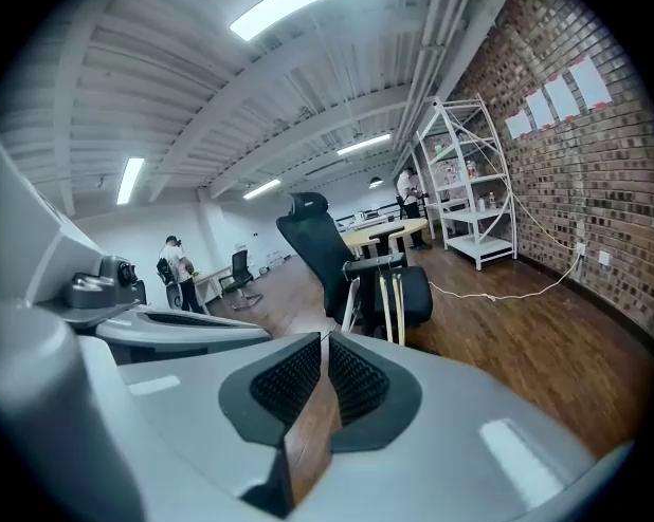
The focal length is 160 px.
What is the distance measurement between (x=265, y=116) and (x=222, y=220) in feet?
9.75

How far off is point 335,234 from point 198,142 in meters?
2.37

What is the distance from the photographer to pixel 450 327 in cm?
100.2

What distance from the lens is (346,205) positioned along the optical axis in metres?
5.68

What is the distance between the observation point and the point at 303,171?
178.40 inches

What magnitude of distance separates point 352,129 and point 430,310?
4155mm

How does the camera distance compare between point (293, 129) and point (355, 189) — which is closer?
point (293, 129)

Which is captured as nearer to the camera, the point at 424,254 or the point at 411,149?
the point at 424,254

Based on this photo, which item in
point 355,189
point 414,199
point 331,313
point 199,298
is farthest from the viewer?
point 355,189

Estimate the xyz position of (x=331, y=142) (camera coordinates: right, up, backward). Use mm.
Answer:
(134, 3025, -3490)

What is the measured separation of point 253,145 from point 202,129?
146.1 centimetres

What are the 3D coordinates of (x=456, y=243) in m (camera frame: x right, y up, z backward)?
(1.870, 0.237, -1.945)

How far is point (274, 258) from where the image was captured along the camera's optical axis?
563.0cm

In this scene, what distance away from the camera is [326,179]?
18.023 ft

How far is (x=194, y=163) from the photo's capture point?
7.443ft

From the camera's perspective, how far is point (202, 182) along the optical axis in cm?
312.4

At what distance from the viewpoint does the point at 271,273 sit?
4.71 meters

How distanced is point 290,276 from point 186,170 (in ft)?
10.89

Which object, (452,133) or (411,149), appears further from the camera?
(411,149)

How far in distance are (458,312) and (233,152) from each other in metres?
4.26

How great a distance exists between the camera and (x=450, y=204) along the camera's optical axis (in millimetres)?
2194

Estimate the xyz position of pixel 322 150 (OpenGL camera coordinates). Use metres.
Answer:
(-0.120, 3.030, -3.844)

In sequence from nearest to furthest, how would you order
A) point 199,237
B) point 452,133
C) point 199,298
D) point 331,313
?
point 331,313 < point 452,133 < point 199,298 < point 199,237
